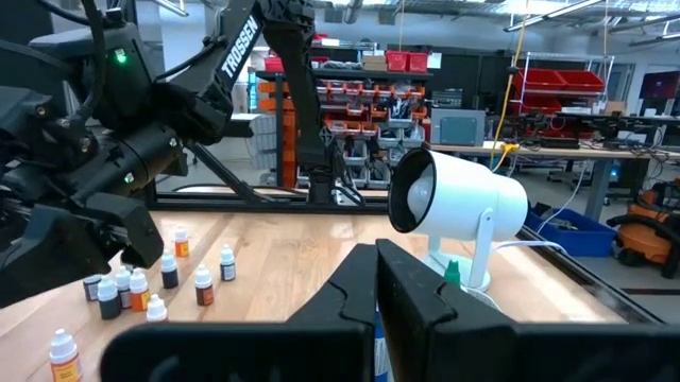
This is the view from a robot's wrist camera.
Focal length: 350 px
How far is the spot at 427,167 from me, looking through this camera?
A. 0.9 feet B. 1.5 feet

B. 1.5 feet

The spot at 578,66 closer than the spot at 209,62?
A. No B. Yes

A. No

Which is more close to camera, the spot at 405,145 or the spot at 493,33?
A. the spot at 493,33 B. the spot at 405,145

B. the spot at 405,145

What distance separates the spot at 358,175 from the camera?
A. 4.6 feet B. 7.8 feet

B. 7.8 feet

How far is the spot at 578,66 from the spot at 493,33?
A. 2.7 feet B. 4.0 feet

B. 4.0 feet

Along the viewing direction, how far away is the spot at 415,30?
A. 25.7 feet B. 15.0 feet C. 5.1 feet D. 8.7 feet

B. 15.0 feet

